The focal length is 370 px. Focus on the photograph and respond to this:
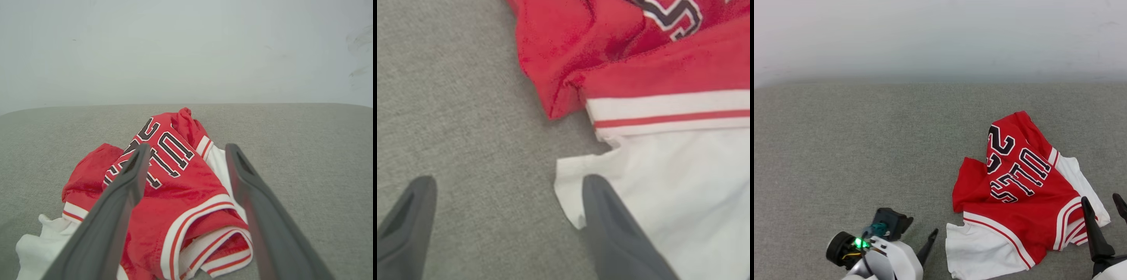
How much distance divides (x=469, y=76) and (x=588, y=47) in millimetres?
65

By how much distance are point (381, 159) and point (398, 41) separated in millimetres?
75

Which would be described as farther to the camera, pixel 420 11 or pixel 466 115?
pixel 420 11

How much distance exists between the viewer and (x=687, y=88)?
0.186 meters

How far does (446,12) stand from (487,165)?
106mm

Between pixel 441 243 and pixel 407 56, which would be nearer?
pixel 441 243

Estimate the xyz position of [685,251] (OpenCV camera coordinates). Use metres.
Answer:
(0.056, 0.051, 0.174)

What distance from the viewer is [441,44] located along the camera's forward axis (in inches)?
8.15

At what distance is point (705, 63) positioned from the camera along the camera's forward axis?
18.9 centimetres

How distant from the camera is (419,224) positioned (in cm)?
8.4

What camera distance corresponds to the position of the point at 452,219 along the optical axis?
0.519 feet

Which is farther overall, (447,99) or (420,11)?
(420,11)

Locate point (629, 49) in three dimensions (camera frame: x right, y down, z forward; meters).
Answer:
(0.033, -0.046, 0.196)

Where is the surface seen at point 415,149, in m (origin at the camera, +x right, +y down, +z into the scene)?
(-0.070, 0.004, 0.170)

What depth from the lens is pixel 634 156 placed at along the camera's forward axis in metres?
0.174

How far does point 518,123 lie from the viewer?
0.623ft

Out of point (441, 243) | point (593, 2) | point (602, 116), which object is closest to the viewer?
point (441, 243)

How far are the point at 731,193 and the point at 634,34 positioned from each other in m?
0.089

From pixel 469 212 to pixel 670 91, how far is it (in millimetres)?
111

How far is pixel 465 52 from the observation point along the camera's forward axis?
0.207m

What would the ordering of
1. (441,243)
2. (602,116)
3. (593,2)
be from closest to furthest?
(441,243) → (602,116) → (593,2)

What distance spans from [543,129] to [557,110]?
0.016m

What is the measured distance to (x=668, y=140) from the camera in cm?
17.9
